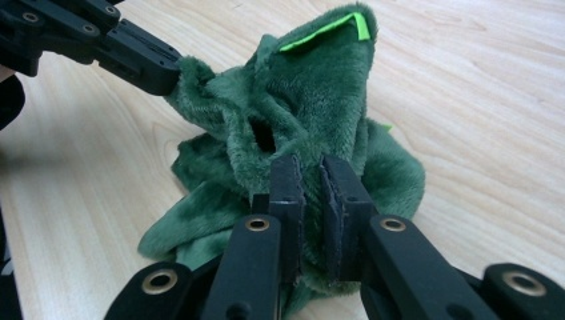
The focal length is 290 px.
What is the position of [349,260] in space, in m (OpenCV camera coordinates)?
(0.018, 0.027, 0.076)

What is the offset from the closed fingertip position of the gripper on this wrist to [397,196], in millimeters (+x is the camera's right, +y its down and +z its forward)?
(40, 9, 9)

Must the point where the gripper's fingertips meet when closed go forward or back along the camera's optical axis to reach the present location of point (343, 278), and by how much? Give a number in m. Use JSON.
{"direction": "back", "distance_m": 0.035}

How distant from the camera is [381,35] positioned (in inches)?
11.15

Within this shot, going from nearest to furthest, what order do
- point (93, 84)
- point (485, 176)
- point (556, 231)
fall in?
point (556, 231) → point (485, 176) → point (93, 84)

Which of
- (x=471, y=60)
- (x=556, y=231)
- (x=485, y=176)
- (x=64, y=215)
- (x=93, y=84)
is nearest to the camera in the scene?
(x=556, y=231)

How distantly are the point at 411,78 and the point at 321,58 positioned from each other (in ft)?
0.451

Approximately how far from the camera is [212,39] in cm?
32.4

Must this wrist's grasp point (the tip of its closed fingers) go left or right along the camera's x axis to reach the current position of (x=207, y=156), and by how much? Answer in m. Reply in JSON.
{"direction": "left", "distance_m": 0.055}

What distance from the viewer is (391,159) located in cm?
13.1

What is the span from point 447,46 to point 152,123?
271 mm

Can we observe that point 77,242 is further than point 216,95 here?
Yes

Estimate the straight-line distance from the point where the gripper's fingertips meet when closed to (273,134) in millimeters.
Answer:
27

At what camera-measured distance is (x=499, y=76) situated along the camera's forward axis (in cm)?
22.8

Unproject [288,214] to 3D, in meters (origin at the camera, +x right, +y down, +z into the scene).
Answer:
(0.002, 0.014, 0.074)

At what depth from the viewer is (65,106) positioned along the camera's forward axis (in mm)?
284

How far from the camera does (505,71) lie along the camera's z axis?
9.06 inches

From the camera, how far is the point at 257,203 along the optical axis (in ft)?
0.269

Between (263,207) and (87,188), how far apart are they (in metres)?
0.197

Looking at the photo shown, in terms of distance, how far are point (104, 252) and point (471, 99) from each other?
10.97 inches

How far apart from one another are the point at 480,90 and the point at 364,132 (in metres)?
0.154

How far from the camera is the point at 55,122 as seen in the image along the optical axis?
27.1 cm

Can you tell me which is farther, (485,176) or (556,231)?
(485,176)

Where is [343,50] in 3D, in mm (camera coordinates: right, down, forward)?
(27, -49, 130)

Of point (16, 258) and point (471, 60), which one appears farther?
point (471, 60)

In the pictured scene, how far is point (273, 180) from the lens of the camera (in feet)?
0.282
